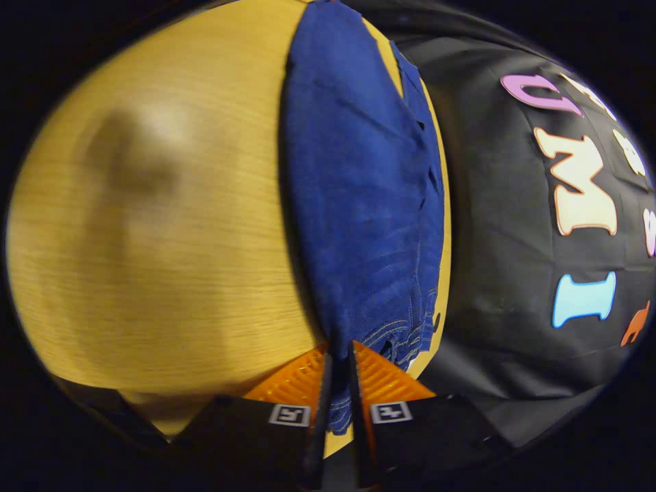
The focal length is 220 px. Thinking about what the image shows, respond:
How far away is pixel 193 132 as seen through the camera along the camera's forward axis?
0.07m

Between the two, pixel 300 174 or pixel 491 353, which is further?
pixel 491 353

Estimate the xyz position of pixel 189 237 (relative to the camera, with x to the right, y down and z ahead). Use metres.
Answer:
(-0.055, -0.004, 0.075)

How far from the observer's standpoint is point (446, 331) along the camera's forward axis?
0.59 meters

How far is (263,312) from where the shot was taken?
0.328 ft

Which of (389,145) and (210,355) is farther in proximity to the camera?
(389,145)

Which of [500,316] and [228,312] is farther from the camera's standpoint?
[500,316]

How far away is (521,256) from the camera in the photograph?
0.41 m

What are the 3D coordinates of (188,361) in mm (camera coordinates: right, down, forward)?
(-61, 55, 68)

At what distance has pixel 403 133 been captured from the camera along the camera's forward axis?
0.726 ft

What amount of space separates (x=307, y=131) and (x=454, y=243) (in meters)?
0.59

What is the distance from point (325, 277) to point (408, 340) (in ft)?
0.51

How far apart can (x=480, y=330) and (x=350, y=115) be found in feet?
2.29

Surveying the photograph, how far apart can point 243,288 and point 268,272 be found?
16mm

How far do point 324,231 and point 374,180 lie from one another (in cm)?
8.0

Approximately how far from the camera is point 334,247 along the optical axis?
0.14m

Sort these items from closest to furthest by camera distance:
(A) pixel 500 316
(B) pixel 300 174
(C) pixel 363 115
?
(B) pixel 300 174 → (C) pixel 363 115 → (A) pixel 500 316

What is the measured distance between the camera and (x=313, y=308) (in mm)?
126

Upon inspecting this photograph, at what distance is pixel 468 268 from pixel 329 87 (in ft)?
1.99

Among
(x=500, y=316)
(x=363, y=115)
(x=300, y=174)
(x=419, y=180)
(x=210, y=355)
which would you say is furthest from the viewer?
(x=500, y=316)

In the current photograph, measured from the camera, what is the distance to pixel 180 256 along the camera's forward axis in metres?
0.07

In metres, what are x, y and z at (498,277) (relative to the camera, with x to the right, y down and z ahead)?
(0.464, 0.094, 0.461)

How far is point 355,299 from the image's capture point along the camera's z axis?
0.15 metres
